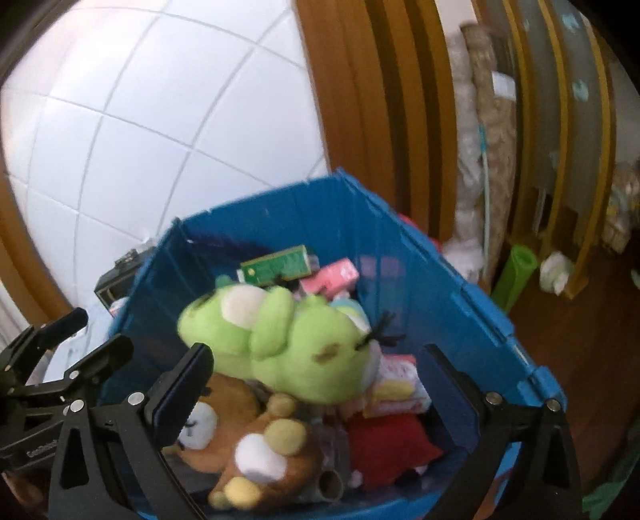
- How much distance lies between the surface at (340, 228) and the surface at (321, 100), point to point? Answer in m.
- about 0.399 m
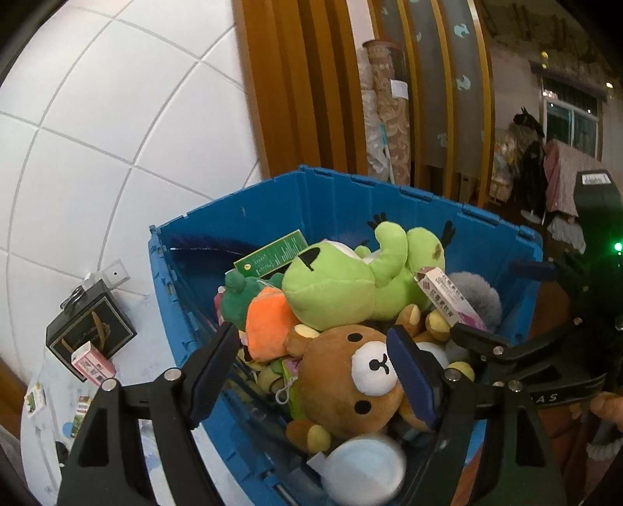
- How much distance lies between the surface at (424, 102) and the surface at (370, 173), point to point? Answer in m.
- about 0.594 m
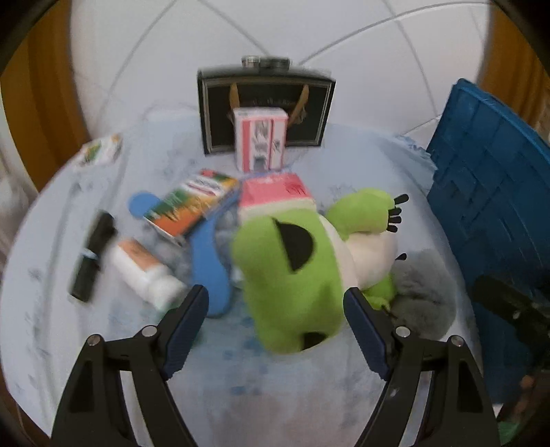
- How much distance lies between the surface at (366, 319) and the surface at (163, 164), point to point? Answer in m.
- about 0.460 m
